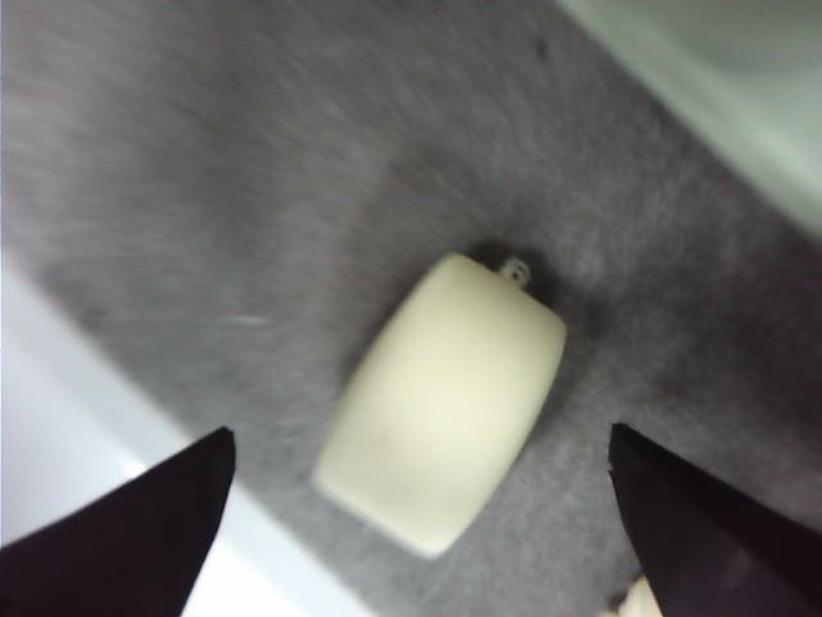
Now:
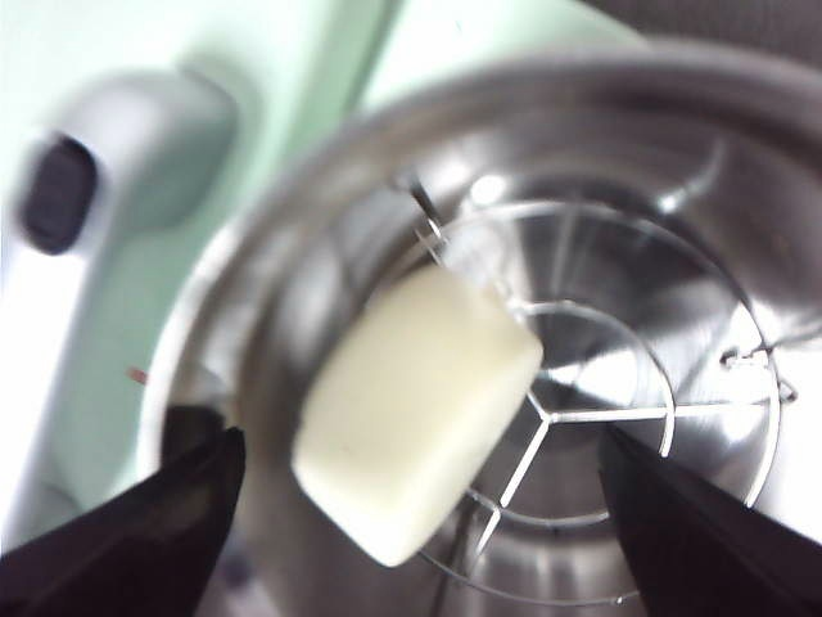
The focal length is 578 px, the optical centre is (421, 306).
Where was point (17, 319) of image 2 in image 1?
out of view
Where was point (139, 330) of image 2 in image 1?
out of view
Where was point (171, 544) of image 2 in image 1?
on the gripper
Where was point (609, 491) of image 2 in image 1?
on the gripper
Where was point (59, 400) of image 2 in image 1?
out of view
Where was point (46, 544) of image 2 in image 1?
on the gripper
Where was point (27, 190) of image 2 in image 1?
out of view
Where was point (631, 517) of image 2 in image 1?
on the gripper
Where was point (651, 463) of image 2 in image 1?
on the gripper
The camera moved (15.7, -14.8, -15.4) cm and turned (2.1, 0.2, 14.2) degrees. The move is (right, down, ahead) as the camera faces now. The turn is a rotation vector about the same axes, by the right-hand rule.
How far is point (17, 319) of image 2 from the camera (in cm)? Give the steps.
In image 1: out of view, so can't triangulate
Estimated depth ≈ 12.0 cm
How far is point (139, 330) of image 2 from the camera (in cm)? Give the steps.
In image 1: out of view, so can't triangulate
Estimated depth ≈ 15.7 cm
